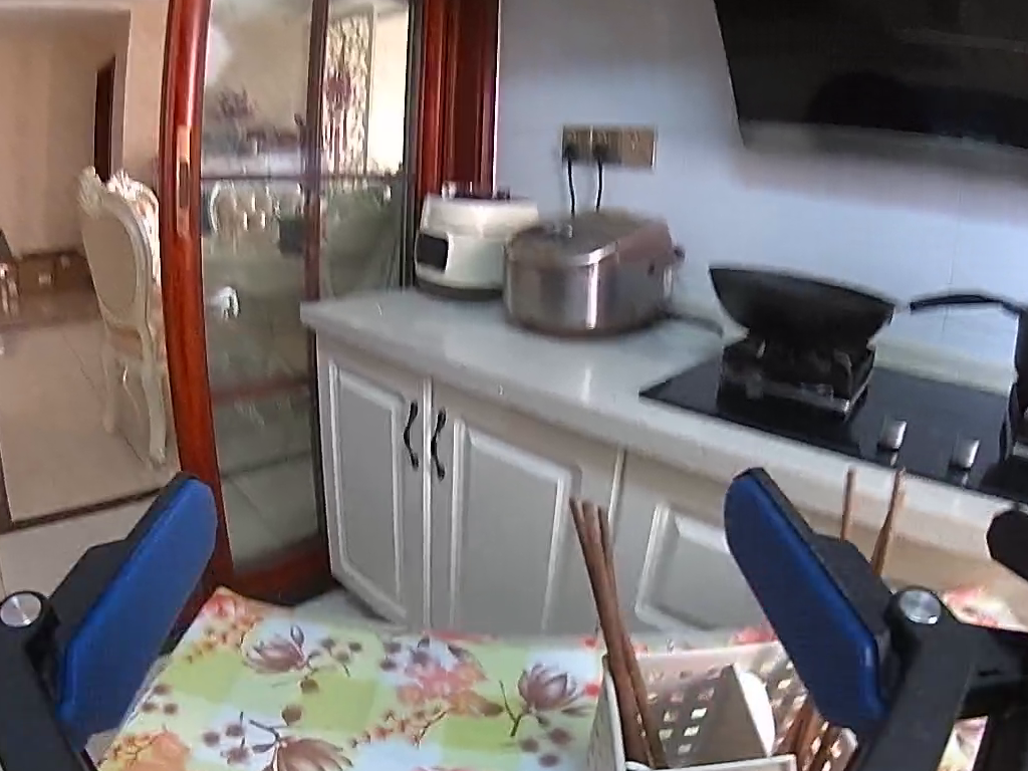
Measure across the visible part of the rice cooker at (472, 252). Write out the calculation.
Real size ≈ 22.9 cm
Opposite edges: (465, 298), (483, 195)
Apparent size = √((483 - 465)² + (298 - 195)²) = 105 px
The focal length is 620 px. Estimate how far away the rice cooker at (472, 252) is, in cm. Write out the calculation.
Distance = focal length · real size / apparent size = 620 · 22.9 / 105 = 135.2 cm
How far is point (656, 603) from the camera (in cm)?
77.1
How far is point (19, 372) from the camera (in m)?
2.903
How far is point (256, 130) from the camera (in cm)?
131.8
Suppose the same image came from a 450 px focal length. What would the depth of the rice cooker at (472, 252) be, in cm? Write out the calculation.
Distance = focal length · real size / apparent size = 450 · 22.9 / 105 = 98.1 cm
